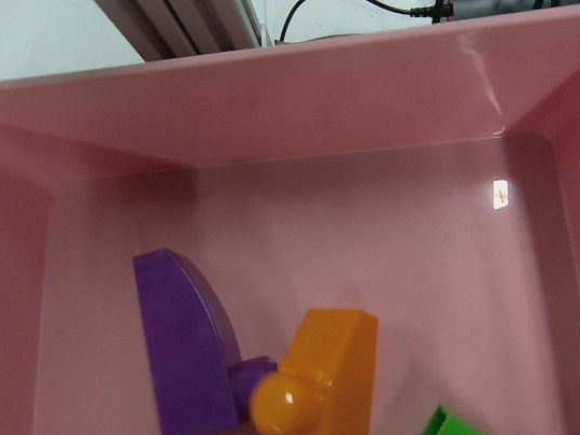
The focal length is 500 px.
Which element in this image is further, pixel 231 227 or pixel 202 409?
pixel 231 227

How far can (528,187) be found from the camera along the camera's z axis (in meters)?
0.268

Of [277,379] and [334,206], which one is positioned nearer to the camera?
[277,379]

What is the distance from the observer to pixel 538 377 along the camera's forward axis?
0.245 m

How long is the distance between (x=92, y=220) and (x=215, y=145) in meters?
0.095

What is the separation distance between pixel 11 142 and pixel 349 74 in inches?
7.22

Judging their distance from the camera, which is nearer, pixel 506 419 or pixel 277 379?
pixel 277 379

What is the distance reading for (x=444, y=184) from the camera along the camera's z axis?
27.6 cm

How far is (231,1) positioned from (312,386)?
17.8 cm

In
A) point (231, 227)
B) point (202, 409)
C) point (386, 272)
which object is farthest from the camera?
point (231, 227)

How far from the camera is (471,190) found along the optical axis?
27.3 centimetres

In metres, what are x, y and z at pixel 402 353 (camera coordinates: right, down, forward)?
(0.059, 0.071, 0.259)

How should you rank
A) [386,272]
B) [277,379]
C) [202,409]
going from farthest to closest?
[386,272] → [202,409] → [277,379]

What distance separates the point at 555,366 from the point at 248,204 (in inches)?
7.25

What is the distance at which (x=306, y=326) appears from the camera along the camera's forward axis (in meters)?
0.239

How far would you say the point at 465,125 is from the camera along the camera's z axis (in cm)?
26.4

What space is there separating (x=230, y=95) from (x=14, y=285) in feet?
0.545

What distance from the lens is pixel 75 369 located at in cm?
28.8

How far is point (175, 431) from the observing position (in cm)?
24.1

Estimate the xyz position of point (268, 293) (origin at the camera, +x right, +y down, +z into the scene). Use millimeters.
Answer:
(-12, 42, 279)

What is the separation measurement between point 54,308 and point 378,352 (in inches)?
7.51

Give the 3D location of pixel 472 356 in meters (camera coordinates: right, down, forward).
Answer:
(0.094, 0.071, 0.253)

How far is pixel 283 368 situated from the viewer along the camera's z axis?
0.752 feet
